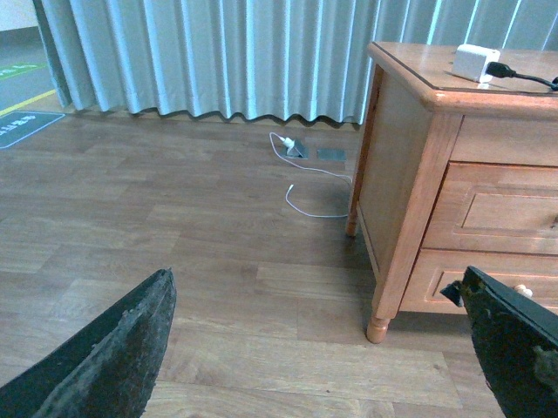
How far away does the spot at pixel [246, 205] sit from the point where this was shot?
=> Its depth is about 1145 millimetres.
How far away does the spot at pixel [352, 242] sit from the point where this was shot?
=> Its depth is about 993 millimetres.
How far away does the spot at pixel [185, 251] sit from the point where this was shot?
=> Its depth is about 942 millimetres.
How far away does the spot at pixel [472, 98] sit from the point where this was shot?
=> Its depth is about 404 millimetres.
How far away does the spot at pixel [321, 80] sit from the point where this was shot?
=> Its depth is about 1726 millimetres.
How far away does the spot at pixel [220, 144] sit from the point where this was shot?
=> Its depth is about 1580 millimetres.
